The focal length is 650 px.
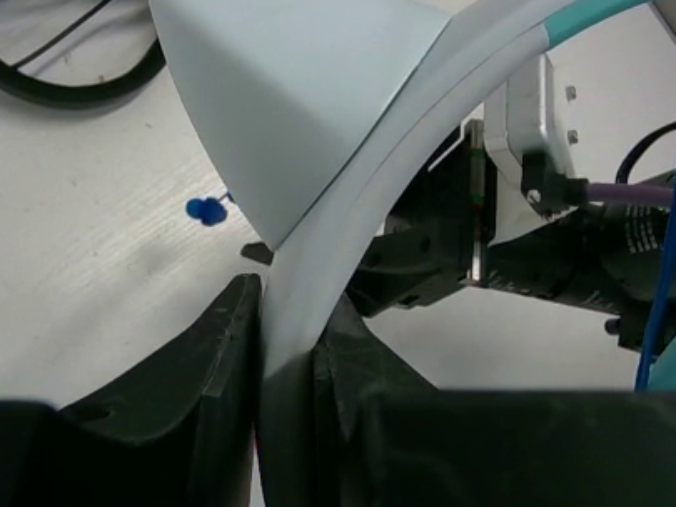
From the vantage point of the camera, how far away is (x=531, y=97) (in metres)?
0.24

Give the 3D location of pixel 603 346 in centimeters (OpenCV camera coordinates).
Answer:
(23.8, 8.3, 59.9)

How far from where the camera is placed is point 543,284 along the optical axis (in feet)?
1.07

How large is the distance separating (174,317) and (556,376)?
0.33 meters

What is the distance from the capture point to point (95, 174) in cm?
44.1

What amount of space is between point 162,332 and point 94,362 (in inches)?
1.90

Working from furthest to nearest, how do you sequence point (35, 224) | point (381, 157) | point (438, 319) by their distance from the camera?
1. point (438, 319)
2. point (35, 224)
3. point (381, 157)

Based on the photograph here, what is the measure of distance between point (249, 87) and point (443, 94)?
0.03 metres

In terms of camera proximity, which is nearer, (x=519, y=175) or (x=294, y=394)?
(x=294, y=394)

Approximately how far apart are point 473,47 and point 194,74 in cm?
4.8

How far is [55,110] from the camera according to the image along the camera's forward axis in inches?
17.15

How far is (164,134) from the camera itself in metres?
0.46

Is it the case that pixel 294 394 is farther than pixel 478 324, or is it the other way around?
pixel 478 324

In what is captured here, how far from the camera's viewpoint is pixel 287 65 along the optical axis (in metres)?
0.10

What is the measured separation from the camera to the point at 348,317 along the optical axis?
11.7 centimetres

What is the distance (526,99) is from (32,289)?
0.33m

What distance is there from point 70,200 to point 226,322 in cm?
36.0

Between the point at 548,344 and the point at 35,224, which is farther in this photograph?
the point at 548,344

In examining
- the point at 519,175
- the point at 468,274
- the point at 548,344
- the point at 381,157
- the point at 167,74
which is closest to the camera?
the point at 381,157

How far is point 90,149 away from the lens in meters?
0.44

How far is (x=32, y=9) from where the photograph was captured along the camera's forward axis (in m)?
0.44

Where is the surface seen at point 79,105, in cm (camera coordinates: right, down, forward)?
(-17.2, -9.8, 42.2)

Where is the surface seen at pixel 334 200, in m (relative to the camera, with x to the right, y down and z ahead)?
(-0.001, -0.008, 0.102)
